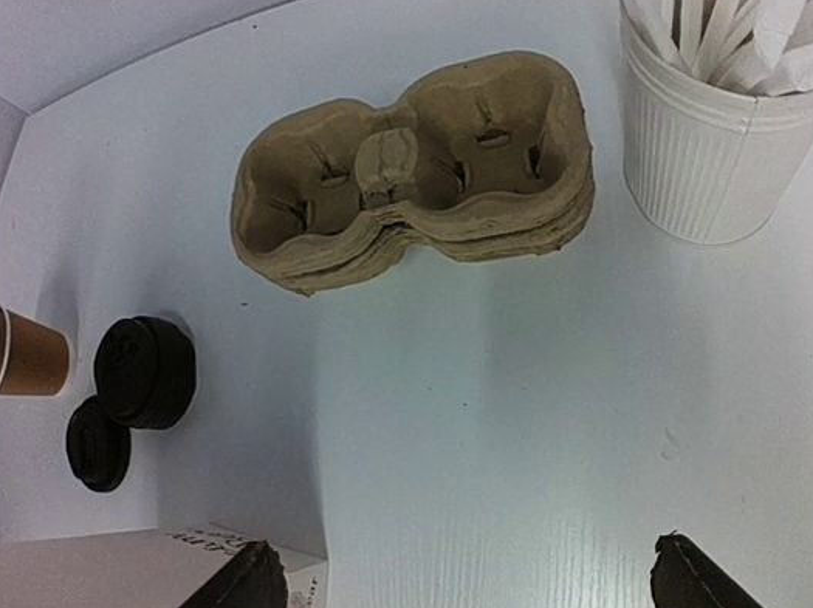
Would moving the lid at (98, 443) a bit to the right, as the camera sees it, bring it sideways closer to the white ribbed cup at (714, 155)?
yes
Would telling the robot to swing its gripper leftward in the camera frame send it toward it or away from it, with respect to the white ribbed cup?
away from it
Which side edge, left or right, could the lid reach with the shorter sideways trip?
left
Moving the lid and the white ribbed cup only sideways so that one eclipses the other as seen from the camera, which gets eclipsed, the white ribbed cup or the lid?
the lid
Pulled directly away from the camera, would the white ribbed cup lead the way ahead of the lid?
no
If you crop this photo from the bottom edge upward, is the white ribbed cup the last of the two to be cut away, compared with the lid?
yes
